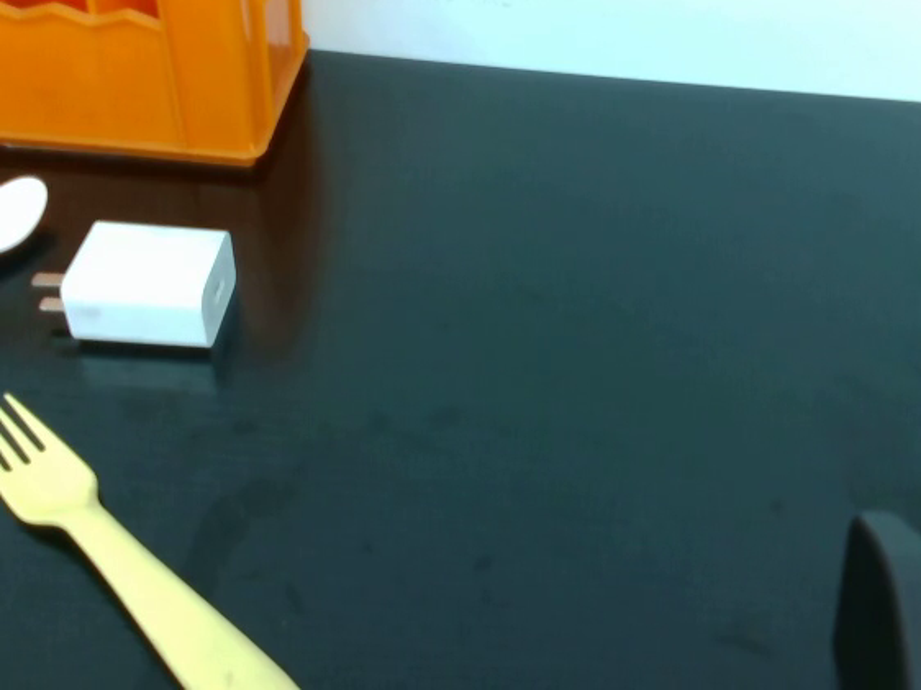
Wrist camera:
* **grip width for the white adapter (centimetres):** 5.0
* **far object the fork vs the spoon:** spoon
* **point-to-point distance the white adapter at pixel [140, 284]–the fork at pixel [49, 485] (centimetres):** 8.7
